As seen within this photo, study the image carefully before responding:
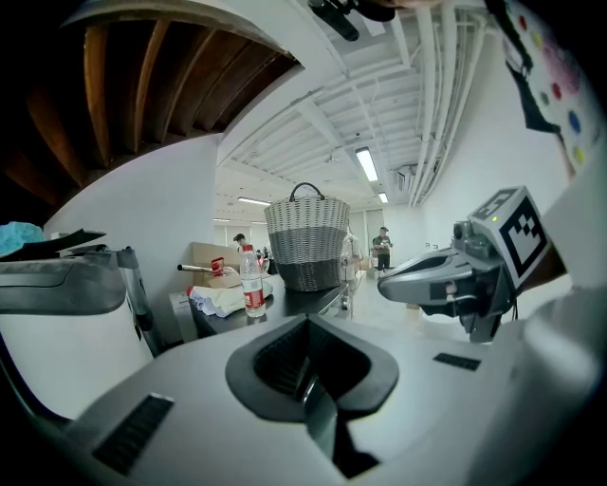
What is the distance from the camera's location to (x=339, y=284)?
67.7 cm

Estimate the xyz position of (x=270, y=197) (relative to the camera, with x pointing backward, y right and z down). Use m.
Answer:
(-4.275, -1.005, -1.398)

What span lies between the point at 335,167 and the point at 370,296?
2.882 m

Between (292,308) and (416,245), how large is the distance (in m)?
4.770

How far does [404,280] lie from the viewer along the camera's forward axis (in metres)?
0.130

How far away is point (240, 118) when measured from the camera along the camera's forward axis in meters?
1.196

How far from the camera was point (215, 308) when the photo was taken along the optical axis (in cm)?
41.8

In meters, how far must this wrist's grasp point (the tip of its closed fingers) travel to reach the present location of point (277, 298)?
0.500

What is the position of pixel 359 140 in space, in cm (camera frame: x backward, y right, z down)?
(-175.8, 83.6, -150.0)

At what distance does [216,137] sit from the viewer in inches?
55.37

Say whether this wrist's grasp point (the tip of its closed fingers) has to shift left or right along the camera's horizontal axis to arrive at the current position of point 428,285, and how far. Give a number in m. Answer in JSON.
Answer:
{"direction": "right", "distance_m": 0.112}

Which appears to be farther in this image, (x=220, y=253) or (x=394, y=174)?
(x=394, y=174)

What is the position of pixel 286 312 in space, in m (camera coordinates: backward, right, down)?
(-0.438, -0.053, 0.230)

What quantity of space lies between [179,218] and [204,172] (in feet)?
2.041

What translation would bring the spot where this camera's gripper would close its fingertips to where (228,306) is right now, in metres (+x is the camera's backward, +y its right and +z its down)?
(-0.327, -0.267, 0.167)

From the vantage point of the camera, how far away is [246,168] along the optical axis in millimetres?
2532

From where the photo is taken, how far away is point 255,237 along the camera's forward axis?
5.006 metres

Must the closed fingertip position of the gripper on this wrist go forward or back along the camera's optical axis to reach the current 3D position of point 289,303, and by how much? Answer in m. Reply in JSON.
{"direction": "forward", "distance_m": 0.404}

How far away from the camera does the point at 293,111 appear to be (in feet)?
4.506

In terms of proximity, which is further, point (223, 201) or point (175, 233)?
point (223, 201)

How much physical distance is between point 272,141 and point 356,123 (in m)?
1.265

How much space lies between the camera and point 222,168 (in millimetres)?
2402

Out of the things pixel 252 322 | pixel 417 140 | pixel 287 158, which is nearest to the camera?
pixel 252 322

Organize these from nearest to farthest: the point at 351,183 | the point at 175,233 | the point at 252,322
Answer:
1. the point at 252,322
2. the point at 175,233
3. the point at 351,183

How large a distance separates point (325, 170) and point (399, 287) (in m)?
3.204
